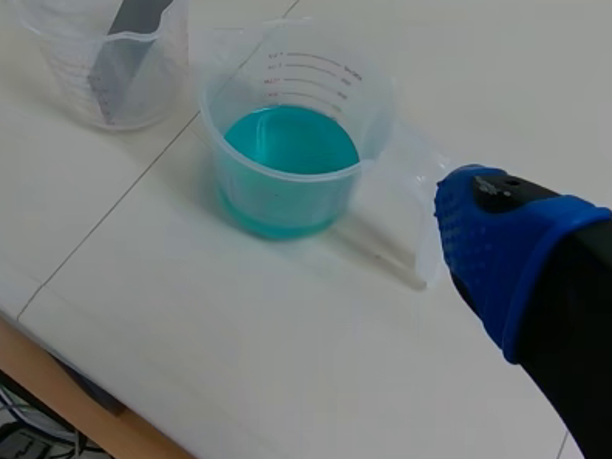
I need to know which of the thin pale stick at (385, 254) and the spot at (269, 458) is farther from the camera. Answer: The thin pale stick at (385, 254)
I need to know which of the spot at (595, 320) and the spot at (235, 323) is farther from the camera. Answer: The spot at (235, 323)
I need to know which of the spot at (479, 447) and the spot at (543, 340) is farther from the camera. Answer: The spot at (479, 447)
